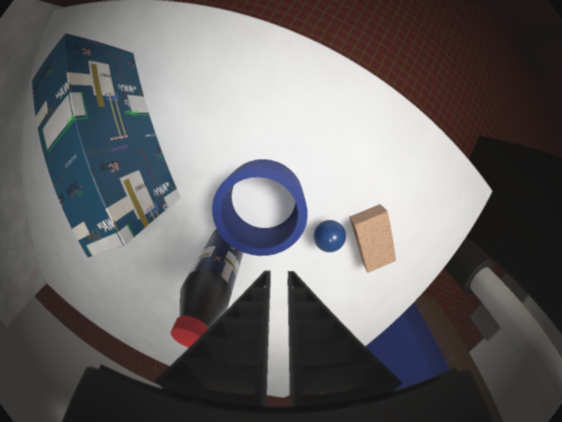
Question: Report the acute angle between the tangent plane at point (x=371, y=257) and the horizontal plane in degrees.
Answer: 0°.

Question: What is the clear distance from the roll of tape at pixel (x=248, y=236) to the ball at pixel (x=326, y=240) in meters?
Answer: 0.02 m.

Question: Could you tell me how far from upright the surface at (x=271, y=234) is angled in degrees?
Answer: 0°.

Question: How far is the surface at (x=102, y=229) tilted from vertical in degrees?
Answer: 90°.

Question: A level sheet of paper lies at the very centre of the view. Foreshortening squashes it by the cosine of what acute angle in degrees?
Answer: 23°.

